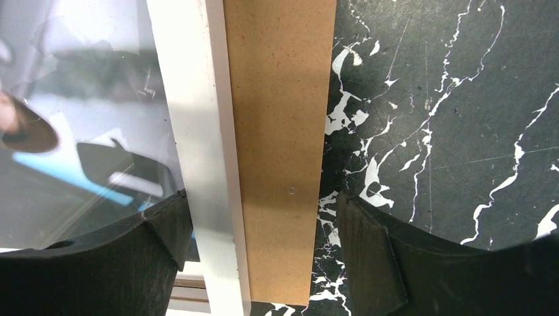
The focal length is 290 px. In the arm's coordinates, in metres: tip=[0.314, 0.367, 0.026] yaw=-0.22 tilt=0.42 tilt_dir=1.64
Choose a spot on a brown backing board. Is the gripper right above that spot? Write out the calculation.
Brown backing board: pixel (280, 31)
Going straight down, the gripper lands at: (265, 192)
Error right in the picture ≈ 0.008 m
Error up in the picture ≈ 0.079 m
Picture right, in the arm's axes = (cos(yaw), sin(yaw)) = (cos(-0.22), sin(-0.22)) = (0.976, -0.218)
Picture up, in the arm's axes = (-sin(yaw), cos(yaw)) = (0.218, 0.976)
Move = error right × picture right + error up × picture up = 0.008 × (0.976, -0.218) + 0.079 × (0.218, 0.976) = (0.025, 0.075) m
Target = tip + move = (0.314, 0.367) + (0.025, 0.075) = (0.339, 0.442) m
Length of the move = √(0.025² + 0.075²) = 0.079 m
Lined up (within 0.02 m)? 0.079 ≥ 0.02, so no
